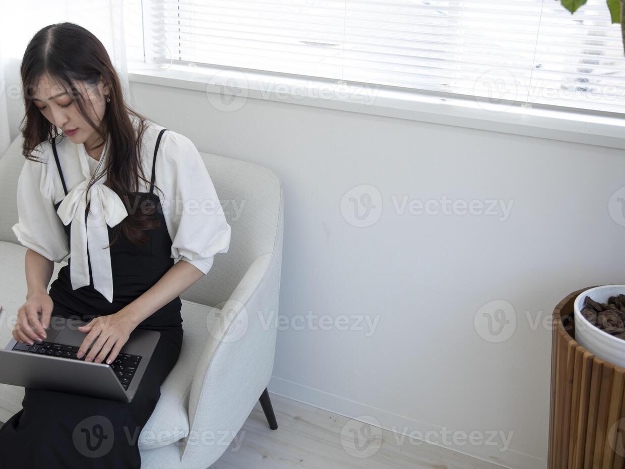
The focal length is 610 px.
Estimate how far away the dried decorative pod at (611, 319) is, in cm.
123.7
